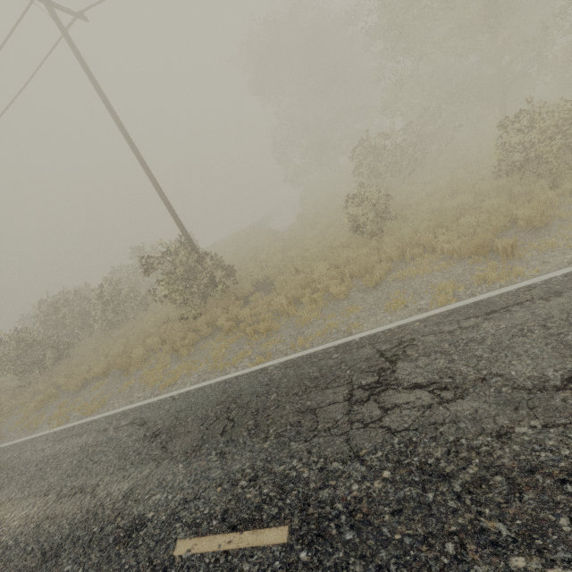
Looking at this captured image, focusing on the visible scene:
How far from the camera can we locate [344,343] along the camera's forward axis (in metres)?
6.46

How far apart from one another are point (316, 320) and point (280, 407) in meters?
3.12

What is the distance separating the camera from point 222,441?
17.8 ft

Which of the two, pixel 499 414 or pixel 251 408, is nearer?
pixel 499 414

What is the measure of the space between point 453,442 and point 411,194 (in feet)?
42.0

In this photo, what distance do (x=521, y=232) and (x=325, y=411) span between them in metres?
6.89

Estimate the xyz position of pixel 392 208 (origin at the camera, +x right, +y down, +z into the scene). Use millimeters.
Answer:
(4904, -3550, 13133)

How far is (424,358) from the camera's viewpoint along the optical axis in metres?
5.01

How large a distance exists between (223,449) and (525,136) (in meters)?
12.0

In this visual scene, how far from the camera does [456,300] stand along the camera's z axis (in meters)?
6.22

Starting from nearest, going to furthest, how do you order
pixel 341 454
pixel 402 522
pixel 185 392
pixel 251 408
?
pixel 402 522, pixel 341 454, pixel 251 408, pixel 185 392

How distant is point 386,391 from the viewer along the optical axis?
4754 mm

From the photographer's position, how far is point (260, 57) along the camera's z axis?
26719mm

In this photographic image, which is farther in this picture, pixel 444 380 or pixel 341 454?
pixel 444 380

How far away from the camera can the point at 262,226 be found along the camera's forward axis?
2814 cm

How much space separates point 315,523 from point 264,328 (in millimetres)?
5606

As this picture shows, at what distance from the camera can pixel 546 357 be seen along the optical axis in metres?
4.04

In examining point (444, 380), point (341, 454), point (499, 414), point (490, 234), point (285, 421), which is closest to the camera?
point (499, 414)

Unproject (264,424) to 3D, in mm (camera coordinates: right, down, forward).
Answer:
(-390, 2583, 5316)

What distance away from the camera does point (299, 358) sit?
22.0ft

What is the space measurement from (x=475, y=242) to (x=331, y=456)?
602cm

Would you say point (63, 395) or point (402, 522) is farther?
point (63, 395)

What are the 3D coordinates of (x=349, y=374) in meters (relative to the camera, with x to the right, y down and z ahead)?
(1.22, 1.70, 5.48)
